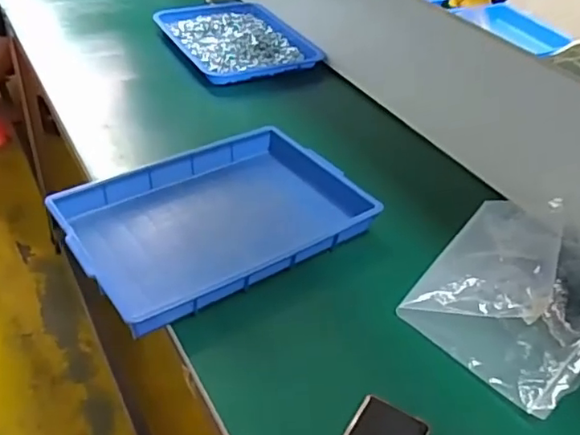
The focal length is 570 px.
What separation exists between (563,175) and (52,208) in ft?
2.432

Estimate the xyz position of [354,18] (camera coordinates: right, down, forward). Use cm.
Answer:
(14.2, -44.5, 133.0)

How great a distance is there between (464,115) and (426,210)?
214mm

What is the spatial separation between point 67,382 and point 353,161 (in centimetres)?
101.1

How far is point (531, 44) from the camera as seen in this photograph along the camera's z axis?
62.83 inches

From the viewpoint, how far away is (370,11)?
128.1 centimetres

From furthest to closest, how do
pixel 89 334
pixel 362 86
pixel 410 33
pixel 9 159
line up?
pixel 9 159 > pixel 89 334 > pixel 362 86 > pixel 410 33

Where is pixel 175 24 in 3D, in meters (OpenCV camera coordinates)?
(-0.288, -0.483, 1.444)

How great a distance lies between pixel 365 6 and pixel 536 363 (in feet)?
2.870

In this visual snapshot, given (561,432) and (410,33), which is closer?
(561,432)

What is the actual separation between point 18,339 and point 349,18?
1263mm

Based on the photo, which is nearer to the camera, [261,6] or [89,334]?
[261,6]

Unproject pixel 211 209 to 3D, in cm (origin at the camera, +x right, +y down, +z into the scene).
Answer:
(-13.6, -1.4, 98.6)

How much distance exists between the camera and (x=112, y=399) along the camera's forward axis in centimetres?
148.9

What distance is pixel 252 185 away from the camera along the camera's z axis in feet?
3.349

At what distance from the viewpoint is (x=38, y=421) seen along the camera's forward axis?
143.3 cm

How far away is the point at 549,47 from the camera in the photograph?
5.117 ft

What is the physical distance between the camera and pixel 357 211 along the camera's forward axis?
88.8cm

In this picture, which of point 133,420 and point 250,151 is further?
point 133,420

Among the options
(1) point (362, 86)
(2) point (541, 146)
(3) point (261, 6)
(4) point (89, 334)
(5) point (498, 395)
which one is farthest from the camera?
(4) point (89, 334)

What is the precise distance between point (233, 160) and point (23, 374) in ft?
3.244

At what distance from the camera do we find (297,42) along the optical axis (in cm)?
142.8

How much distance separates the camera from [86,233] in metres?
0.813
